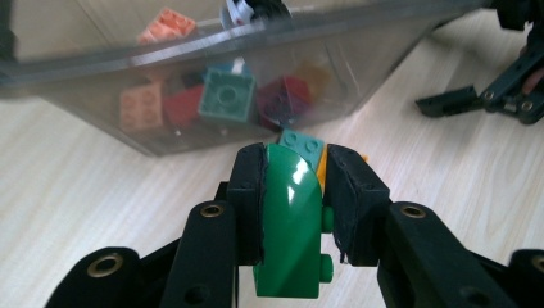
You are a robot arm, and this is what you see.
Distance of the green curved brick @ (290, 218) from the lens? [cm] approximately 9.0 cm
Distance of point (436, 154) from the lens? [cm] approximately 22.7 cm
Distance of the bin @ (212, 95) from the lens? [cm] approximately 14.7 cm
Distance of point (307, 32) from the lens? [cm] approximately 10.4 cm
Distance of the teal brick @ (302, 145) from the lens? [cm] approximately 20.6 cm
